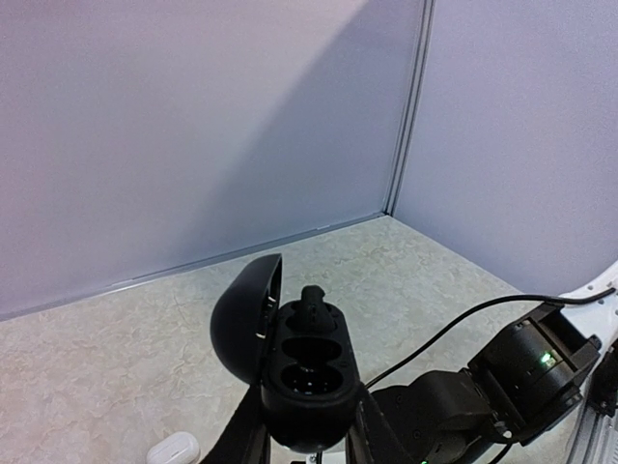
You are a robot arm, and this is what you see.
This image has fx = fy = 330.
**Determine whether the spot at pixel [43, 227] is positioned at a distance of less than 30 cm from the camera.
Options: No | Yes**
No

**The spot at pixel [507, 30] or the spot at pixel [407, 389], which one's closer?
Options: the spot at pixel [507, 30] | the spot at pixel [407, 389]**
the spot at pixel [407, 389]

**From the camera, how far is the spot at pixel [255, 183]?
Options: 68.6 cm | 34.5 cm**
68.6 cm

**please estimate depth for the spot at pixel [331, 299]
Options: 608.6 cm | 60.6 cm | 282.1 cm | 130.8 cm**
60.6 cm

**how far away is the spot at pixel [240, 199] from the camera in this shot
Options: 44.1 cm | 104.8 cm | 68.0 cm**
68.0 cm

